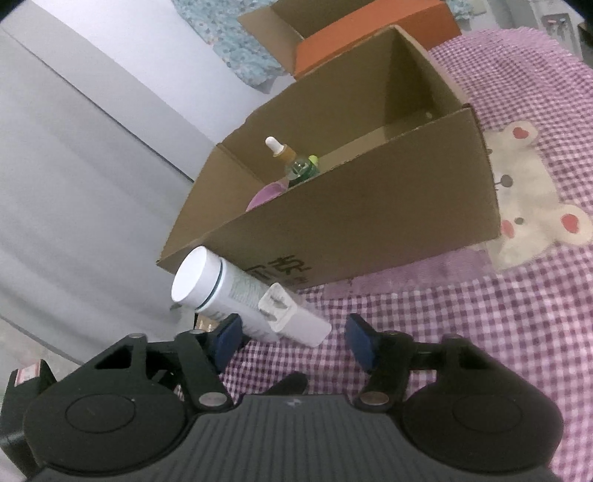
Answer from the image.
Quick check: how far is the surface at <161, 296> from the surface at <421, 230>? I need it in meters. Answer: 1.131 m
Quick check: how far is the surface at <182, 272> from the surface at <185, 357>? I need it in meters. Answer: 0.156 m
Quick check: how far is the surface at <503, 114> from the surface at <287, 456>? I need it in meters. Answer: 0.314 m
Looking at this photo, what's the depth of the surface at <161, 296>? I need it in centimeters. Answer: 107.3 cm
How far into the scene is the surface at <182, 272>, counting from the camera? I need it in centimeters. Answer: 21.8 cm
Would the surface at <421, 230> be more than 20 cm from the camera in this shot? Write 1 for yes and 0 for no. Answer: 0
